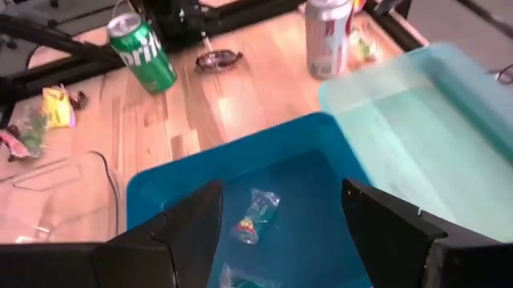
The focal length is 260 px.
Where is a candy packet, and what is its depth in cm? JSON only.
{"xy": [246, 230], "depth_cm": 31.4}
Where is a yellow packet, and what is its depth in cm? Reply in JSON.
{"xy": [58, 108], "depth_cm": 46.2}
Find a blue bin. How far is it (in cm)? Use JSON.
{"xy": [292, 161], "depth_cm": 35.5}
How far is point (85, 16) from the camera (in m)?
2.483
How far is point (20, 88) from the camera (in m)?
0.518
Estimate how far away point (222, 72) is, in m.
0.475
